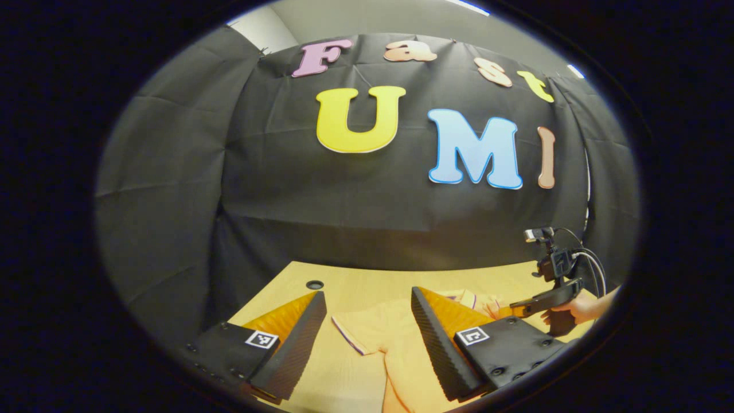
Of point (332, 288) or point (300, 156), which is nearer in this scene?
point (332, 288)

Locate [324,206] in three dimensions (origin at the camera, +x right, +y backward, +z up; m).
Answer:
(-0.161, -0.681, 0.022)

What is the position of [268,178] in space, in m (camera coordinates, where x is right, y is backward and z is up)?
(-0.422, -0.692, 0.161)

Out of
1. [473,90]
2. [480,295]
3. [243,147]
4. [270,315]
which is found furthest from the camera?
[243,147]

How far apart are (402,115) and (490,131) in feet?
1.213

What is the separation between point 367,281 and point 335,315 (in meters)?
0.210

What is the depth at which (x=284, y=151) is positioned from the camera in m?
0.675

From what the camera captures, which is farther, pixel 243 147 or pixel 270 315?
pixel 243 147

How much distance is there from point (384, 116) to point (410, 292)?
2.386 ft

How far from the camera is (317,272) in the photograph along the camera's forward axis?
2.090 feet

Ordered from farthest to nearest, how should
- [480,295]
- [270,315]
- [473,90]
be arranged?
[473,90] > [480,295] > [270,315]

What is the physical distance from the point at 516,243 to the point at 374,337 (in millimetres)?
744

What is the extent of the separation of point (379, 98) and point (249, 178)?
689 millimetres

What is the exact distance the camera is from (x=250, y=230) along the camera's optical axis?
2.383ft

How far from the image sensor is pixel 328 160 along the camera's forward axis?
66.2 centimetres

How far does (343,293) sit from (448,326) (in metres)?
0.495

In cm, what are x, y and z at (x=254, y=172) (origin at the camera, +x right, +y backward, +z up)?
(-50.1, -69.6, 19.8)

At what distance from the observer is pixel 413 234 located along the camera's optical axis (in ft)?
2.164

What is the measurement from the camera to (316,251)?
0.708 m

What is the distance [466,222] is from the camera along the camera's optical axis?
630 mm

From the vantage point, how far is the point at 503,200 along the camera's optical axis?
1.958ft

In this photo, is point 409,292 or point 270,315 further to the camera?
point 409,292

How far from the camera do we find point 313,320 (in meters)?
0.103
